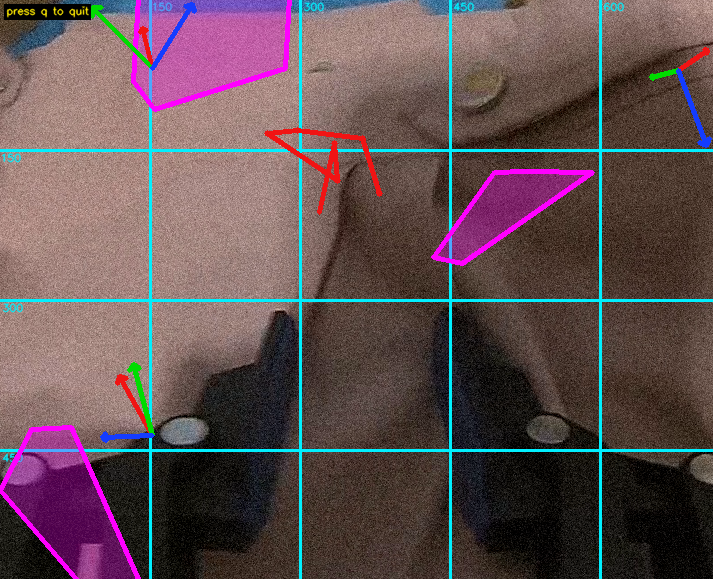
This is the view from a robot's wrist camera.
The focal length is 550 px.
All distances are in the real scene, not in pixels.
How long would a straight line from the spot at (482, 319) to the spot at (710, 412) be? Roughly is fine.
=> roughly 5 cm
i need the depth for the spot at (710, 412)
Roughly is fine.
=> roughly 8 cm
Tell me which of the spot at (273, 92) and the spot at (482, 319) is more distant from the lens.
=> the spot at (273, 92)
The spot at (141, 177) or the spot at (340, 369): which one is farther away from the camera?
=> the spot at (141, 177)
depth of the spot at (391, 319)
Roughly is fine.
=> roughly 12 cm
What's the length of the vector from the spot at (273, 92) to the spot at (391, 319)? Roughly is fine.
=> roughly 9 cm
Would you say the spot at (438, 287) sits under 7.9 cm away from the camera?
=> no
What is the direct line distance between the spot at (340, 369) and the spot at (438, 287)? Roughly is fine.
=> roughly 3 cm
